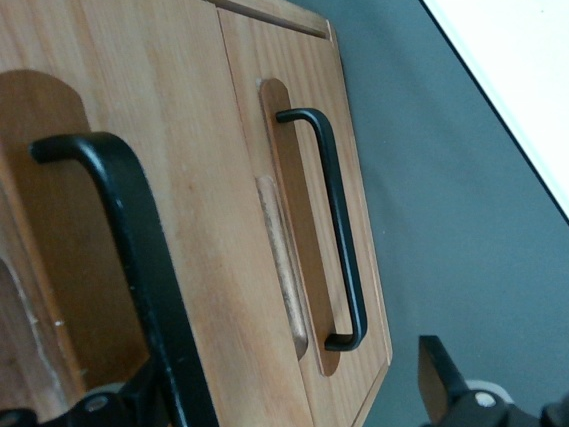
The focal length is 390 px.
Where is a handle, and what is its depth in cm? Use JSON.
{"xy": [112, 164], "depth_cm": 11.0}
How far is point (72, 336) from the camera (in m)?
0.12
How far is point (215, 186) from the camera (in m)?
0.20
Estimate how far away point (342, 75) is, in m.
0.35
